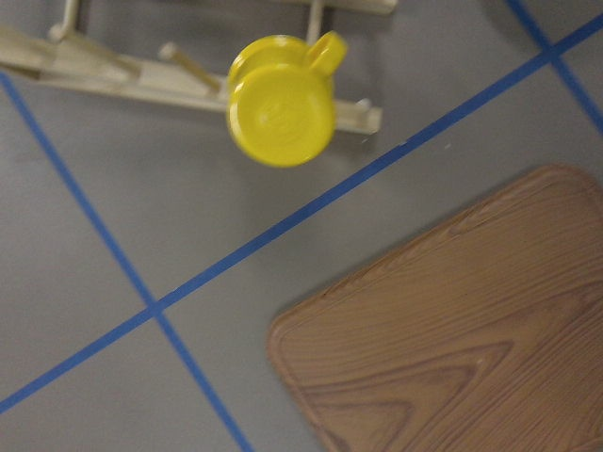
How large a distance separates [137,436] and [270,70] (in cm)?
34.6

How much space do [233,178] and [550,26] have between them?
28.3cm

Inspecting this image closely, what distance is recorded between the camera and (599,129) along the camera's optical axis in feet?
1.123

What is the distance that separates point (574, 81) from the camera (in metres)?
0.343

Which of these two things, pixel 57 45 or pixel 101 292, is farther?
pixel 101 292

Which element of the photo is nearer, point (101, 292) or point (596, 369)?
point (596, 369)

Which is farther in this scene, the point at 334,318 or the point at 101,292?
the point at 101,292

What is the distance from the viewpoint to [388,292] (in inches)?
13.93

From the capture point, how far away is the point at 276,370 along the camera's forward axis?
1.216 feet

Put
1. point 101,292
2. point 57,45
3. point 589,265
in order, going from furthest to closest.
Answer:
point 101,292
point 589,265
point 57,45

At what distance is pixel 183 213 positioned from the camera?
385 mm

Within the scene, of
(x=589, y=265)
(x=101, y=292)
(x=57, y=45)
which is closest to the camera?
(x=57, y=45)

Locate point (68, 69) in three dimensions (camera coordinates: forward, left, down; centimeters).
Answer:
(30.9, 16.5, -11.2)

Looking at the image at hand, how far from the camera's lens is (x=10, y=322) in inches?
16.12

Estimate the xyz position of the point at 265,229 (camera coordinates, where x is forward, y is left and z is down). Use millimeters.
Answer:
(377, 31, 1)

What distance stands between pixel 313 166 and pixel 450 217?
121 mm

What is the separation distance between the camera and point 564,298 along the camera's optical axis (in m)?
0.339

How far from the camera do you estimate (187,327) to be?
1.279ft

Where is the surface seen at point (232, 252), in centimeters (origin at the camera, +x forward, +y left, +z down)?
(38.2, 6.0, 2.2)

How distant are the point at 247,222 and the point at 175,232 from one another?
0.214 ft

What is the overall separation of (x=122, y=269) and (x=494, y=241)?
31.8 centimetres

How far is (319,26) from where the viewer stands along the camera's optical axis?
35.8cm

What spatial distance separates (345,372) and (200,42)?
30.4 cm
